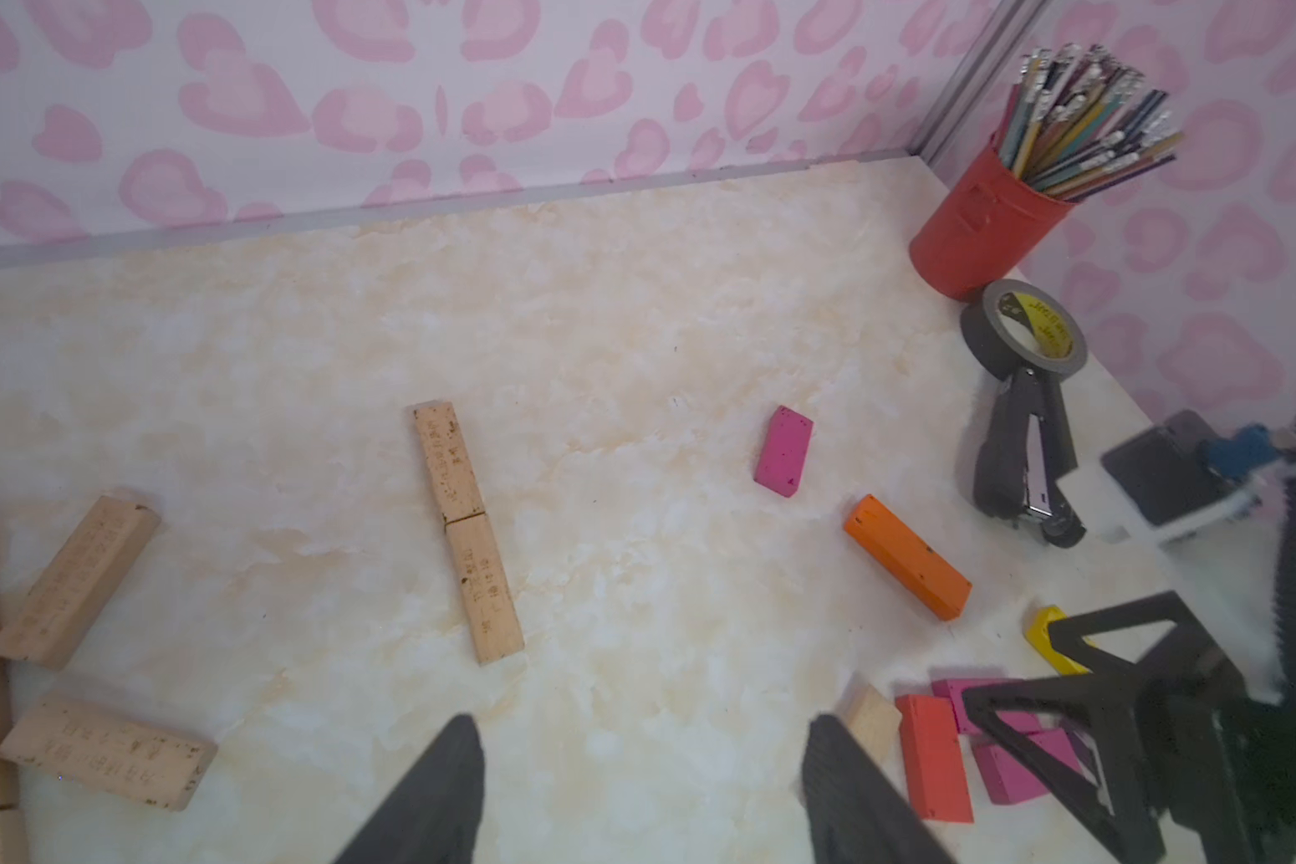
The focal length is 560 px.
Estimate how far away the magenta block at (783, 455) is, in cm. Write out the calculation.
True span ≈ 6.3 cm
Endpoints: (773, 491), (796, 412)
Span in the image = √((796 − 773)² + (491 − 412)²) = 82 px
Depth = focal length × true span / span in the image = 560 × 6.3 / 82 = 43.0 cm
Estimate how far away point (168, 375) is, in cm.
34.5
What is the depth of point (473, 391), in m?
0.388
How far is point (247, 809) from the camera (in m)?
0.255
